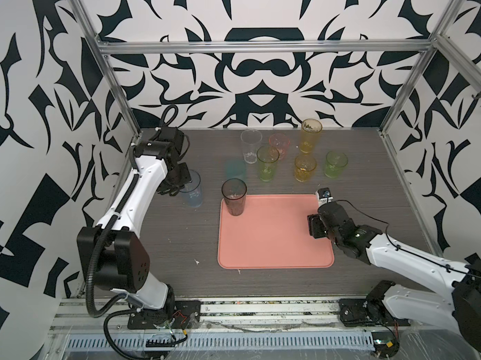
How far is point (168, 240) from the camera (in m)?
0.902
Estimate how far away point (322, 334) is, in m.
0.727
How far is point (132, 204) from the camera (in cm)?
47.9
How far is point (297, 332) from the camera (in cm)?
73.1
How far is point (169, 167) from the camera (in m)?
0.611
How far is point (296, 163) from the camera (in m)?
1.009
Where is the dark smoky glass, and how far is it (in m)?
(234, 191), 0.876 m
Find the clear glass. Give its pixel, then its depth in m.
(251, 144), 1.045 m
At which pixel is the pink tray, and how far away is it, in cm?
(271, 231), 93.6 cm
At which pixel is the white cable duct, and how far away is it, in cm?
(284, 341), 71.7 cm
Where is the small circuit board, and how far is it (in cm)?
(385, 344), 71.7 cm
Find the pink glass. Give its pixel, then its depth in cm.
(281, 146), 116.0 cm
